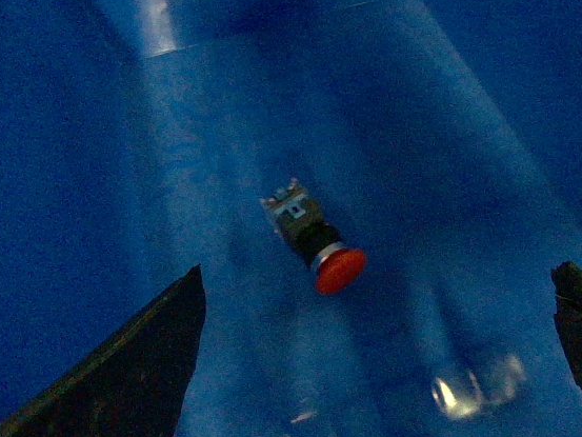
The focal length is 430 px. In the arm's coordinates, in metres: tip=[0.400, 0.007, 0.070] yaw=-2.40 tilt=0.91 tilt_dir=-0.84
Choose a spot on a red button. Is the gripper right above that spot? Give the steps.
Red button: pixel (342, 266)
Where the gripper would land: (352, 337)
Gap right in the image ≈ -0.005 m
Gap up in the image ≈ 0.039 m
Image right, in the arm's axes = (cos(yaw), sin(yaw)) = (cos(-2.40), sin(-2.40)) = (-0.737, -0.675)
Image up, in the arm's axes = (-sin(yaw), cos(yaw)) = (0.675, -0.737)
Move = gap right * image right + gap up * image up = -0.005 * (-0.737, -0.675) + 0.039 * (0.675, -0.737) = (0.030, -0.025) m
Goal = tip + move = (0.400, 0.007) + (0.030, -0.025) = (0.430, -0.018) m
Distance to move = sqrt(0.030^2 + (-0.025)^2) = 0.039 m
Lined up (within 0.02 m)? 0.039 >= 0.02, so no
